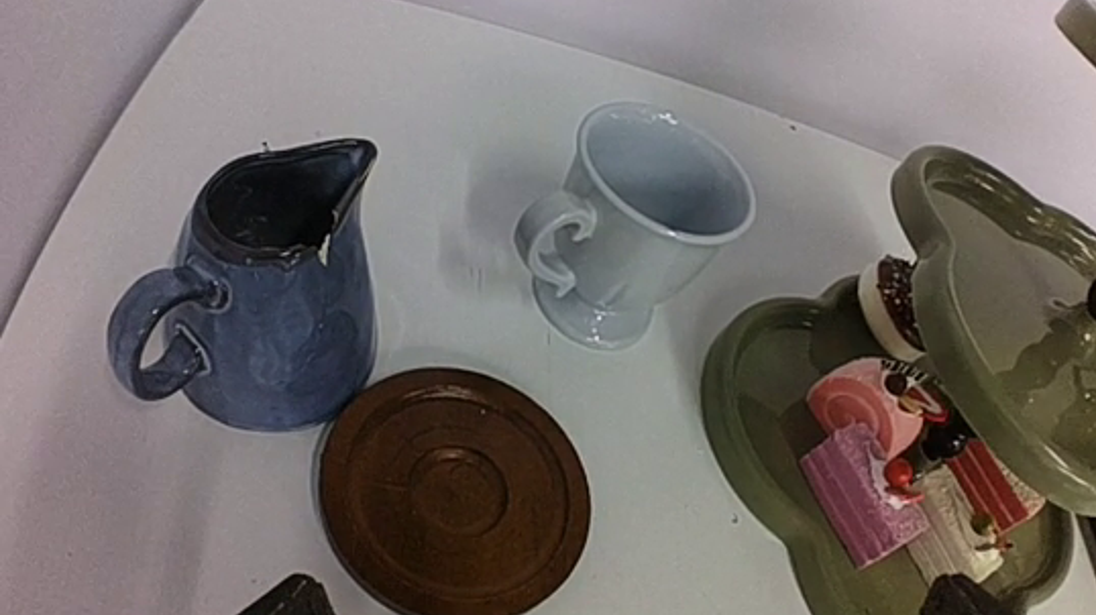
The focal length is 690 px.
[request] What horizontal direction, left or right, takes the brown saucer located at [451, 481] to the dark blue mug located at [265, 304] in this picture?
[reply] left
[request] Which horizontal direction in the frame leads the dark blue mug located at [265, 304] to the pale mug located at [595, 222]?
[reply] right
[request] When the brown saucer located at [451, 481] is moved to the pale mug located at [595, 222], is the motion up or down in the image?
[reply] up
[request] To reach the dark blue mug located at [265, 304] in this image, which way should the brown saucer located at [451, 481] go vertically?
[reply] up
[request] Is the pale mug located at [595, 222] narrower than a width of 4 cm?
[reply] no
